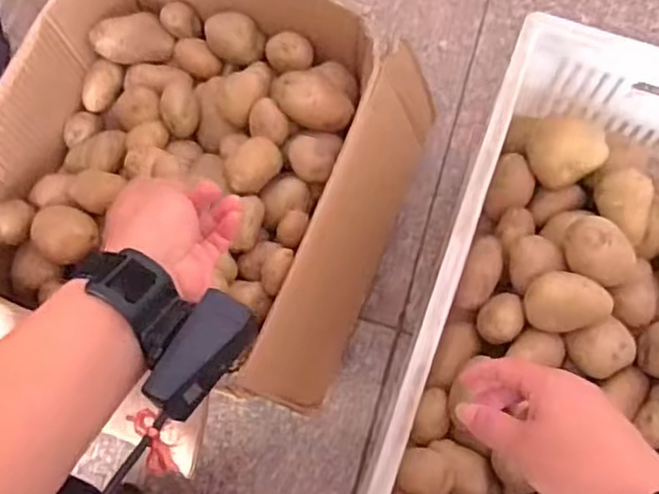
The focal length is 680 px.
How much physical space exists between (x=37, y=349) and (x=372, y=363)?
19.37 inches

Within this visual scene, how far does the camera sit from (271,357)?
0.592 meters

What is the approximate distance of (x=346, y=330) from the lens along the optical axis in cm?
69.6

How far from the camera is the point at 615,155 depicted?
2.105 ft

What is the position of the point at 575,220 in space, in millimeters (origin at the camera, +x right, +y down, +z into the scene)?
(212, -22, 587)

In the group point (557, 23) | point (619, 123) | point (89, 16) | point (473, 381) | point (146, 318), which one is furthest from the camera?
point (89, 16)

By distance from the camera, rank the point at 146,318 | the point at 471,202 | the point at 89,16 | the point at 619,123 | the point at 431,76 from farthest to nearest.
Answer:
the point at 431,76 → the point at 89,16 → the point at 619,123 → the point at 471,202 → the point at 146,318

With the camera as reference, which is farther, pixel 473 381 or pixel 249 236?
pixel 249 236

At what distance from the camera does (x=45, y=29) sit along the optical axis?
27.03 inches

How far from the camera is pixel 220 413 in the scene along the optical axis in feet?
2.474

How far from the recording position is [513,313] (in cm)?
57.3

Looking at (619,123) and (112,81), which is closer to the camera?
(619,123)

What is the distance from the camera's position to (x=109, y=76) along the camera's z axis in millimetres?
765

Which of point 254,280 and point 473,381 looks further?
point 254,280

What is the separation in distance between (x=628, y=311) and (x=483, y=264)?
0.132 m

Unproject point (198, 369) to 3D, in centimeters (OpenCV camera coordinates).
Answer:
(-7.0, 6.5, 36.0)

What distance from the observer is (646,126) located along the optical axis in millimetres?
655

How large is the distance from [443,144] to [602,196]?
10.79 inches

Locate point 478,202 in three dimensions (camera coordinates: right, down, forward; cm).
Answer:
(11.7, -3.5, 53.4)

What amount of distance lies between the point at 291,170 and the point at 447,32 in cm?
36.4

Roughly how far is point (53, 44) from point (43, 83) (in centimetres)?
4.1

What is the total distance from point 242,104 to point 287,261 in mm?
189

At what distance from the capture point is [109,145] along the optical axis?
0.707 m
